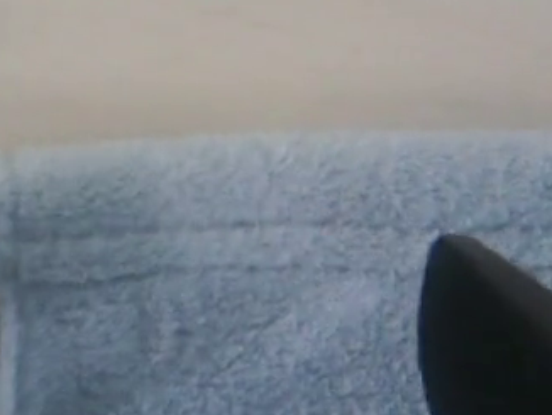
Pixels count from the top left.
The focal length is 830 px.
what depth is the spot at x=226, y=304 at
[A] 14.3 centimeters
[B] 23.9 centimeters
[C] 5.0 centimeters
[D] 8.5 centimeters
A

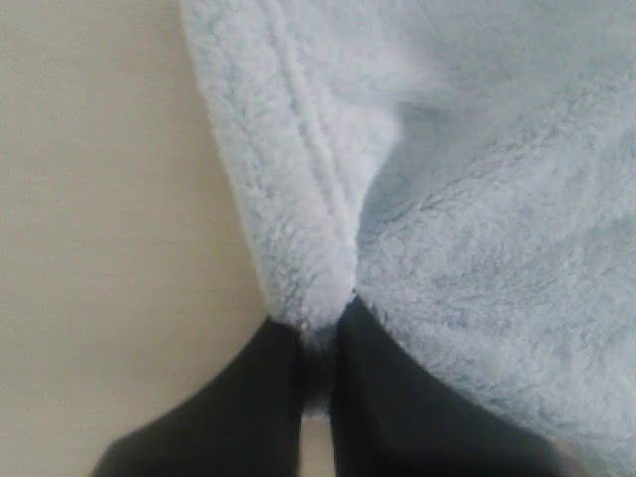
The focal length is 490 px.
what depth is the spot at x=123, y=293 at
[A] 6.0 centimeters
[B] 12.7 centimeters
B

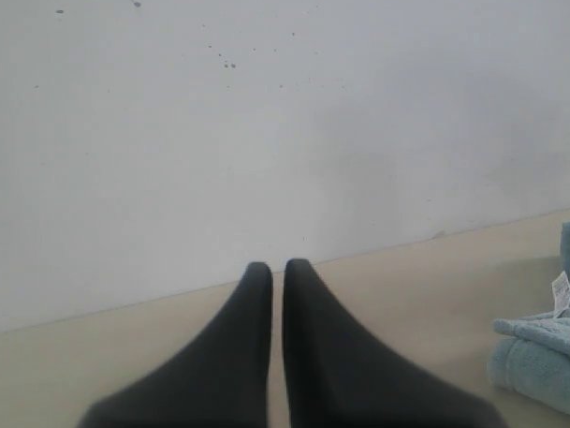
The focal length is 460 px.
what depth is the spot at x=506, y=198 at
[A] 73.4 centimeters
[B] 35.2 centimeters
A

